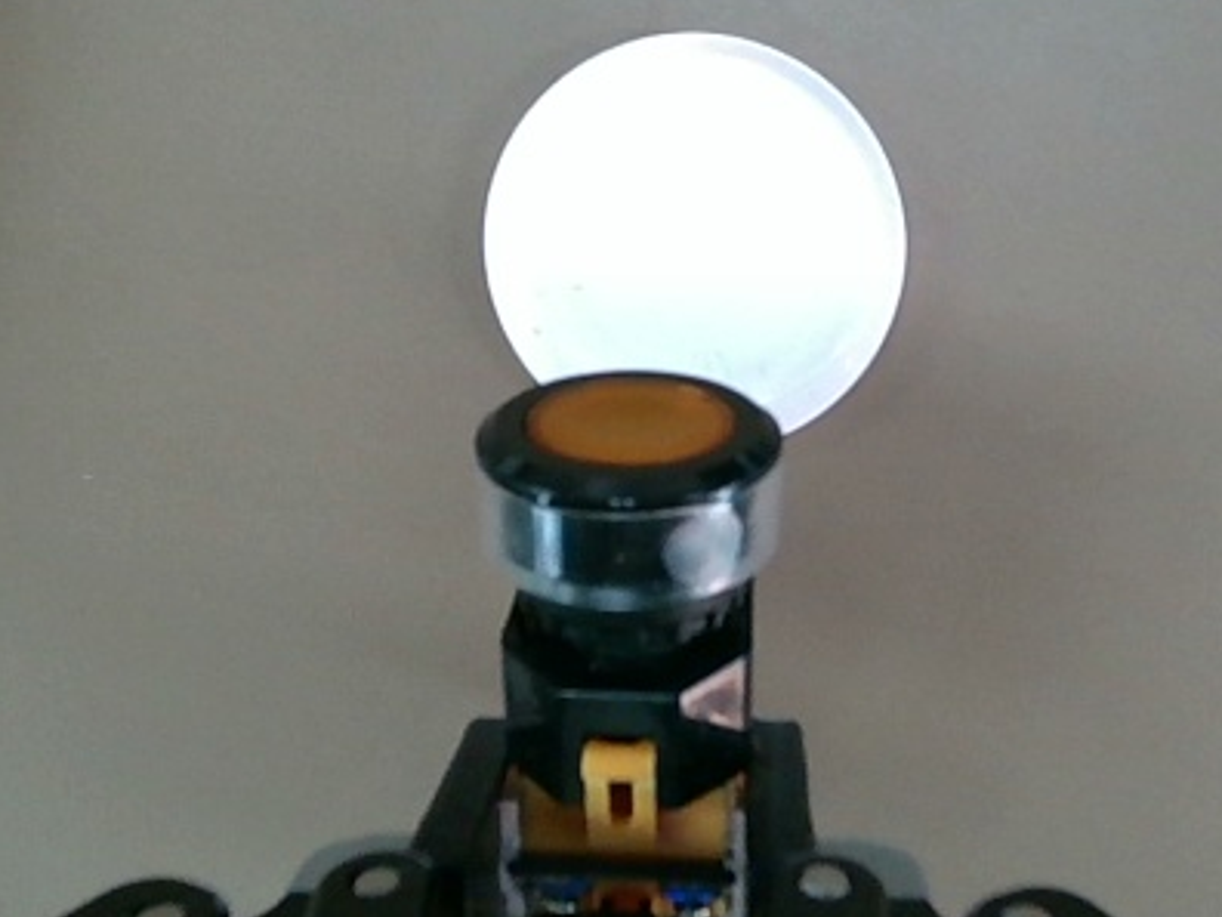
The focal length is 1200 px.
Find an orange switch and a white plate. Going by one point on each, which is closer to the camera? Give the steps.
Orange switch: at (627, 544), depth ≈ 13.0 cm
White plate: at (695, 226), depth ≈ 53.5 cm
Compare the depths: 13.0 < 53.5
Answer: orange switch
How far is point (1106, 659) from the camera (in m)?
0.57
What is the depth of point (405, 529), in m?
0.58
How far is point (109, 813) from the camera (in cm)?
62.8
